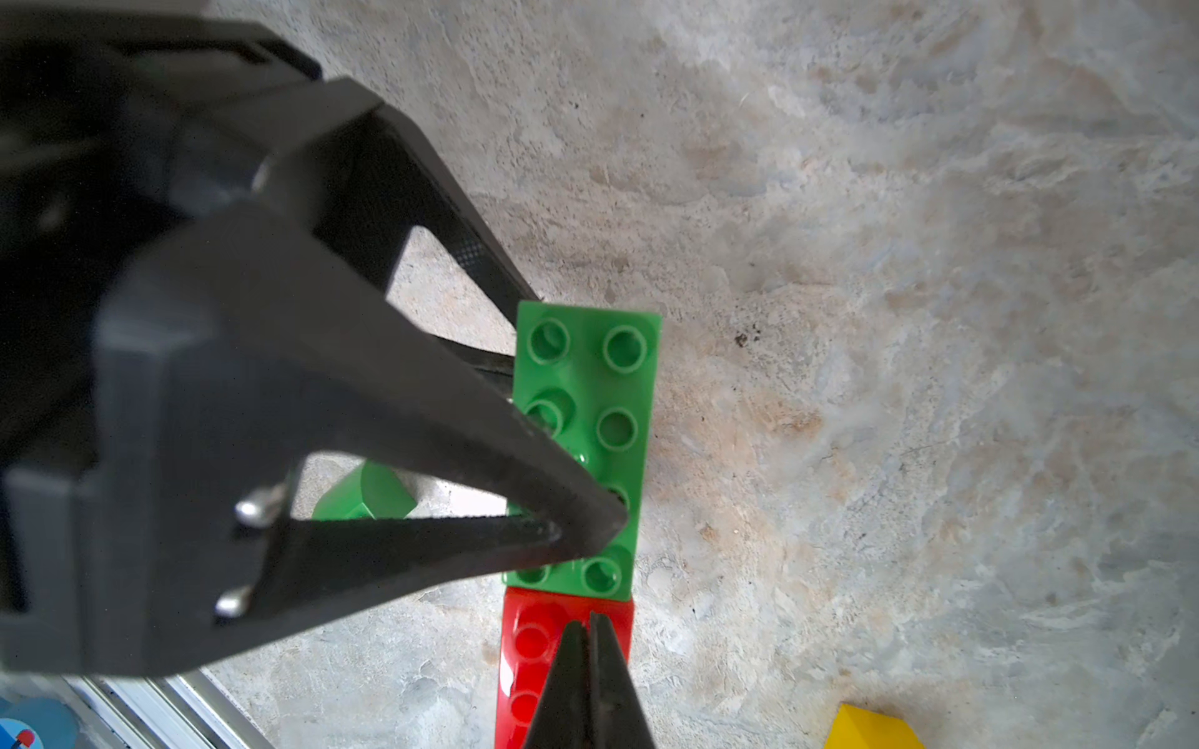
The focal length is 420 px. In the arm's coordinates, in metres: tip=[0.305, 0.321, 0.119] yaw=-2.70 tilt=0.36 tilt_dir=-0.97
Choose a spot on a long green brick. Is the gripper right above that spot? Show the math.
Long green brick: pixel (587, 416)
Spot straight below the gripper: (586, 611)
Offset right in the image ≈ 0.001 m
Offset up in the image ≈ 0.046 m
Image right, in the arm's axes = (cos(yaw), sin(yaw)) = (cos(-2.70), sin(-2.70)) = (-0.904, -0.427)
Image up, in the arm's axes = (-sin(yaw), cos(yaw)) = (0.427, -0.904)
Move = offset right · image right + offset up · image up = 0.001 · (-0.904, -0.427) + 0.046 · (0.427, -0.904) = (0.019, -0.042) m
Goal = tip + move = (0.305, 0.321) + (0.019, -0.042) = (0.324, 0.279) m
Distance to move = √(0.019² + (-0.042)²) = 0.046 m
Lined up (within 0.02 m)? 0.046 ≥ 0.02, so no
